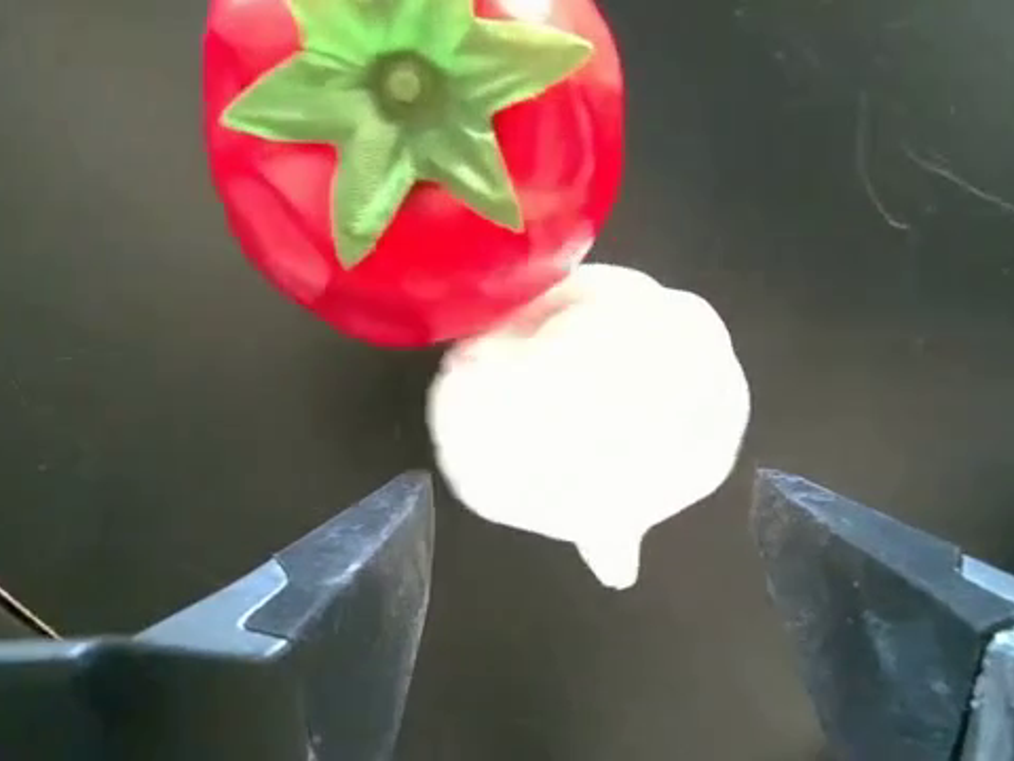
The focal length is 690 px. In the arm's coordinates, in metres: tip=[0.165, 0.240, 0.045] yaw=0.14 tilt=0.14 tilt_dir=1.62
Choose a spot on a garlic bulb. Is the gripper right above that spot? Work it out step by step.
Garlic bulb: at (588, 413)
Spot straight below the gripper: (601, 482)
Gap right in the image ~ -0.002 m
Gap up in the image ~ 0.012 m
Image right, in the arm's axes = (cos(yaw), sin(yaw)) = (cos(0.14), sin(0.14)) = (0.990, 0.140)
Image up, in the arm's axes = (-sin(yaw), cos(yaw)) = (-0.140, 0.990)
Move = gap right * image right + gap up * image up = -0.002 * (0.990, 0.140) + 0.012 * (-0.140, 0.990) = (-0.004, 0.012) m
New position = tip + move = (0.165, 0.240) + (-0.004, 0.012) = (0.161, 0.252) m
Length of the move = sqrt((-0.004)**2 + 0.012**2) = 0.013 m
Lined up (within 0.02 m)? 0.013 < 0.02, so yes
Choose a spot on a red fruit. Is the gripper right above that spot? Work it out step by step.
Red fruit: at (406, 157)
Spot straight below the gripper: (601, 482)
Gap right in the image ~ -0.028 m
Gap up in the image ~ 0.051 m
Image right, in the arm's axes = (cos(yaw), sin(yaw)) = (cos(0.14), sin(0.14)) = (0.990, 0.140)
Image up, in the arm's axes = (-sin(yaw), cos(yaw)) = (-0.140, 0.990)
Move = gap right * image right + gap up * image up = -0.028 * (0.990, 0.140) + 0.051 * (-0.140, 0.990) = (-0.035, 0.047) m
New position = tip + move = (0.165, 0.240) + (-0.035, 0.047) = (0.130, 0.287) m
Length of the move = sqrt((-0.035)**2 + 0.047**2) = 0.059 m
Lined up (within 0.02 m)? 0.059 >= 0.02, so no
